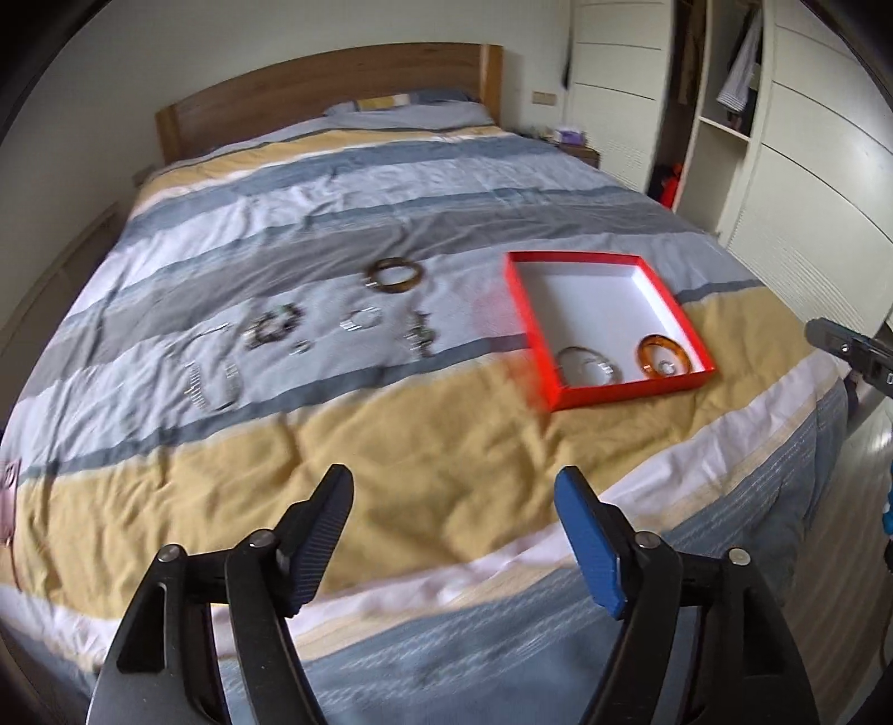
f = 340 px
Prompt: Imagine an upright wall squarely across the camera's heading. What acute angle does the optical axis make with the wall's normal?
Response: roughly 47°

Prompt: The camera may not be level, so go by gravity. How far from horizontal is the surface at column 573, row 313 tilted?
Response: roughly 5°

